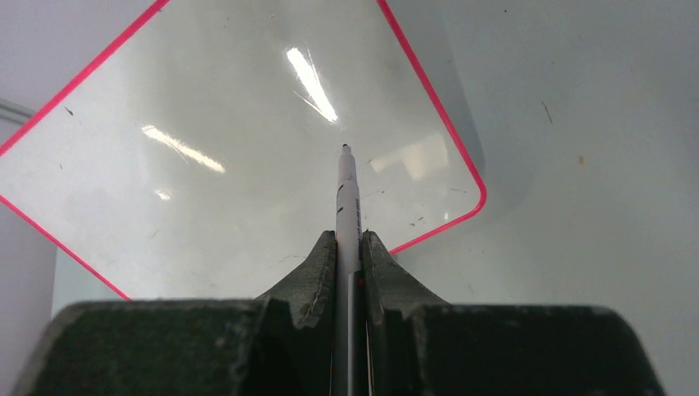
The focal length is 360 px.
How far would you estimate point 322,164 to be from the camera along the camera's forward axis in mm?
322

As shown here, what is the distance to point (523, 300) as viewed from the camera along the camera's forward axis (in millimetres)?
329

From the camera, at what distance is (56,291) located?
652 mm

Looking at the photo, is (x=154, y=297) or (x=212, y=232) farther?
(x=154, y=297)

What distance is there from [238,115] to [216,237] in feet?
0.45

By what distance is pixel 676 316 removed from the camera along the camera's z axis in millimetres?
282

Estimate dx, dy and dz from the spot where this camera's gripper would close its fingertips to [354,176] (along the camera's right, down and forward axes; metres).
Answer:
(0.002, -0.028, 0.010)

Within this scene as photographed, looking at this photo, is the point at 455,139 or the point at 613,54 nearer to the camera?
the point at 455,139

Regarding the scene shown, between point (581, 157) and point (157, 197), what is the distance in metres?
0.41

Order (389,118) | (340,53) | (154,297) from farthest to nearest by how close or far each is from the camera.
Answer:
(154,297), (389,118), (340,53)

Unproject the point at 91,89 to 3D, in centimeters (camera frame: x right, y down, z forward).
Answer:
(-22.2, -9.3, 29.8)

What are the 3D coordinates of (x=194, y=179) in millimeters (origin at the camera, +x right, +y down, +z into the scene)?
(-150, -19, 336)

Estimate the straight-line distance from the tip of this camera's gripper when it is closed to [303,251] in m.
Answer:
0.23

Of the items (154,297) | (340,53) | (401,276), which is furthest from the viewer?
(154,297)

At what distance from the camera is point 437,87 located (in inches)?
16.19

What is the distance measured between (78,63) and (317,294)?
0.76 m

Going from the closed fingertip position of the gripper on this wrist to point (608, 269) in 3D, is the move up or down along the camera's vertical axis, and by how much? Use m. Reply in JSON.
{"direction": "down", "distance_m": 0.044}

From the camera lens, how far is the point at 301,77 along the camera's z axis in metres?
0.28

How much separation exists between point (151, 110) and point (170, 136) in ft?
0.09

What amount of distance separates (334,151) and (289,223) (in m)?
0.09

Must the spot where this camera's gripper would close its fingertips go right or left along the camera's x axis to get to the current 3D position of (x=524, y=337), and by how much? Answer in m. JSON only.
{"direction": "right", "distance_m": 0.016}

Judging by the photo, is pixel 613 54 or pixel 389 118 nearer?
pixel 389 118

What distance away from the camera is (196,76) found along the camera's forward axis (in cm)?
28.8

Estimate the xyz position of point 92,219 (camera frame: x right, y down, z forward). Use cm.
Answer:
(-27.0, 2.0, 36.5)

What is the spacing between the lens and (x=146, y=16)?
10.54 inches

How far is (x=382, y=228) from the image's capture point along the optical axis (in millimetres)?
353

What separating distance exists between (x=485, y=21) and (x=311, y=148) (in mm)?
262
